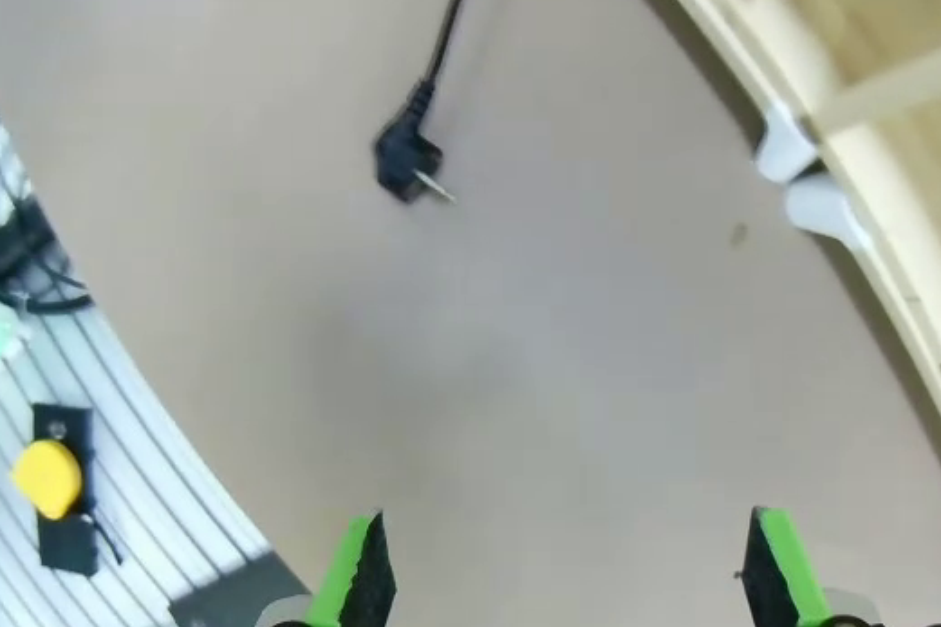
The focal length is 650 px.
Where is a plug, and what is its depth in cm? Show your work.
Pixel: (409, 161)
Opposite edges: (374, 151), (431, 141)
Size in pixels = sqrt((431 - 374)**2 + (151 - 141)**2) = 58 px
True size ~ 3.3 cm
Depth = focal length * true size / size in pixels = 650 * 3.3 / 58 = 37.0 cm
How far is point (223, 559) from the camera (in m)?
0.48
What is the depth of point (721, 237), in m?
0.41
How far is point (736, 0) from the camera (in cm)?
33.8
